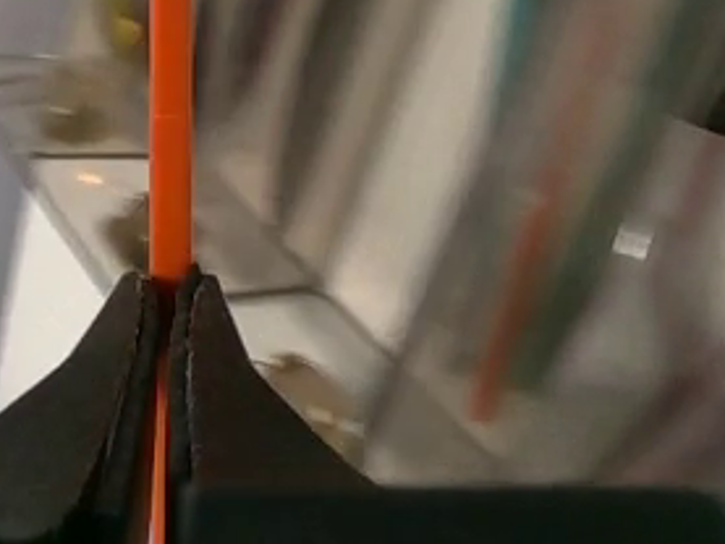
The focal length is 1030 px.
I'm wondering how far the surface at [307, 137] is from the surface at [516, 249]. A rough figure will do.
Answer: Close to 0.08 m.
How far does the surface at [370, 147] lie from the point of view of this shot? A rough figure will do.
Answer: Approximately 0.28 m.
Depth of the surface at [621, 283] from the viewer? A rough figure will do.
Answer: Its depth is about 0.23 m.
